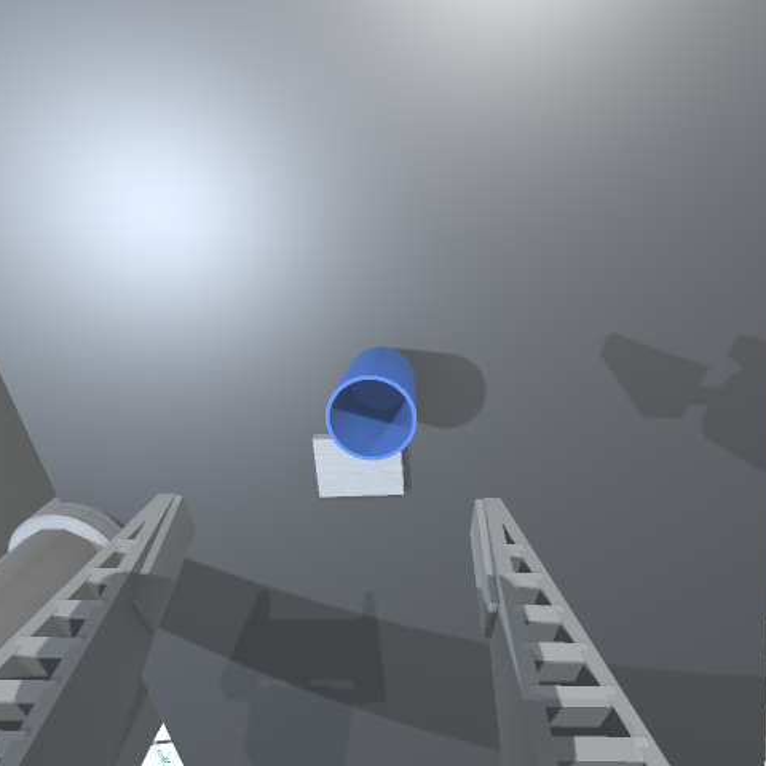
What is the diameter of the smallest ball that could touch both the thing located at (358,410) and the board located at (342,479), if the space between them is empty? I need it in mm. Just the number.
16

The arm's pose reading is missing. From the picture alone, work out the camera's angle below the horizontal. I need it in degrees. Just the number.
71

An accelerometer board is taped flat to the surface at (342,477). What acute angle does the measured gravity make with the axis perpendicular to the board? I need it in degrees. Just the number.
0

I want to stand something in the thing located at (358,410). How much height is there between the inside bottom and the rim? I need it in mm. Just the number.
69

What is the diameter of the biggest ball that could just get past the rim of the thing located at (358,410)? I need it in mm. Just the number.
47

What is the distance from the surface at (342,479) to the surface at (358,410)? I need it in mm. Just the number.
60

